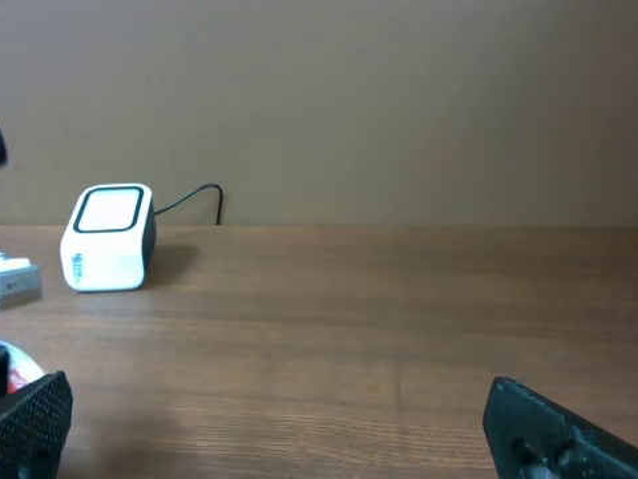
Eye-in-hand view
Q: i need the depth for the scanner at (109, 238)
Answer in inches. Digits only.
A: 17.7
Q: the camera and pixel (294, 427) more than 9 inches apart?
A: yes
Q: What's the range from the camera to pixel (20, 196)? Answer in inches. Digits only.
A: 24.1
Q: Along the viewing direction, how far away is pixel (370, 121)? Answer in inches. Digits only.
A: 22.4
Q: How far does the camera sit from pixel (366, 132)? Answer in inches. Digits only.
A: 22.6
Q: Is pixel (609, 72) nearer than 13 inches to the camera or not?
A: no
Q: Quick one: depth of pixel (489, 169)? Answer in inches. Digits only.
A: 23.6
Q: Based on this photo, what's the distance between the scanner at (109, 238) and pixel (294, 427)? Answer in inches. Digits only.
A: 11.2
